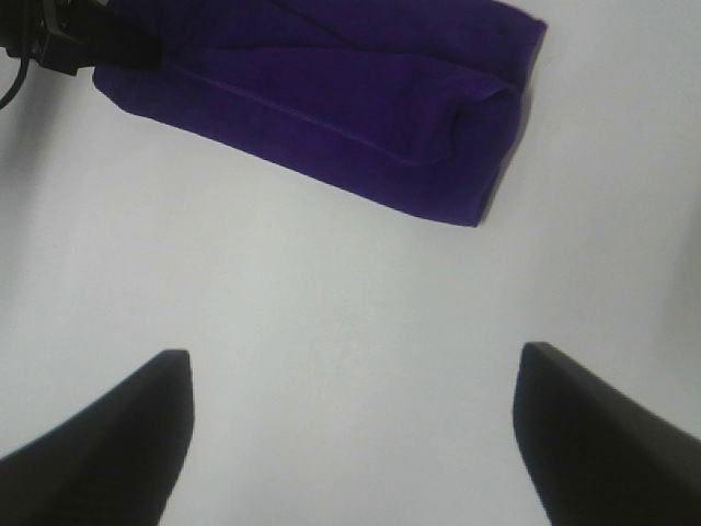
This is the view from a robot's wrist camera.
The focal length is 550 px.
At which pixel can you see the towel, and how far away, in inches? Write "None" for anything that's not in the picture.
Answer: (330, 104), 14.5 inches
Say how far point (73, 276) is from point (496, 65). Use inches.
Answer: ~13.9 inches
